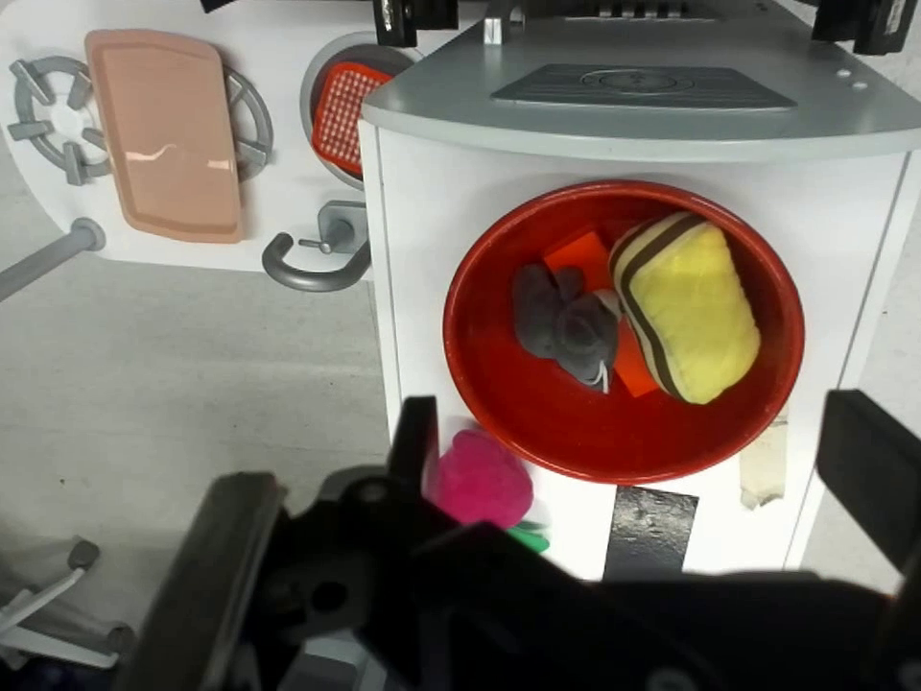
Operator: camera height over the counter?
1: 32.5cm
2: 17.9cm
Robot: 1
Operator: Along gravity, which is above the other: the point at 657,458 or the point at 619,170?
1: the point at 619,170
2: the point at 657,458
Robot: 2
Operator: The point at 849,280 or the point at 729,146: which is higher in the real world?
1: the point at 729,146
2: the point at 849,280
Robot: 1
